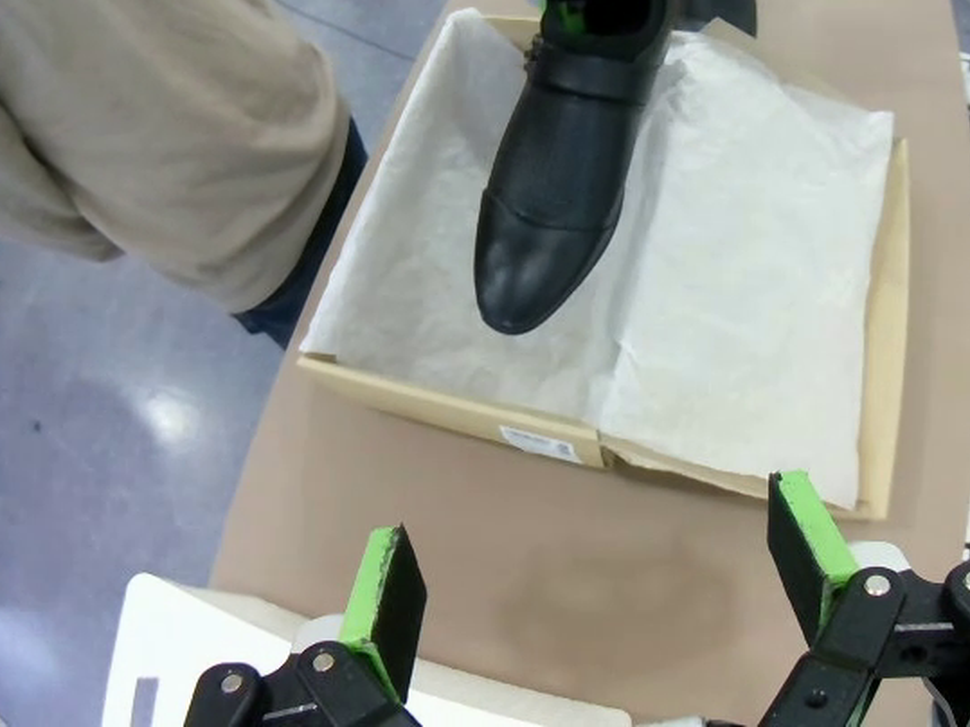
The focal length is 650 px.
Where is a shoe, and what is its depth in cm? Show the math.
Location: (551, 200)
Edges: (511, 118), (629, 155)
Size in pixels = √((629 - 511)² + (155 - 118)²) = 124 px
Actual size ≈ 7.4 cm
Distance from the camera = focal length × actual size / size in pixels = 650 × 7.4 / 124 = 38.8 cm
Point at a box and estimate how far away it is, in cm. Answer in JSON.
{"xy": [544, 434], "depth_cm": 39.5}
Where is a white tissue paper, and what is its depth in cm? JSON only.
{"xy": [708, 348], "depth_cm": 41.6}
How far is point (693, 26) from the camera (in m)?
0.590
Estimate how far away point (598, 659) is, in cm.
43.2
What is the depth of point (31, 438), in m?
1.732
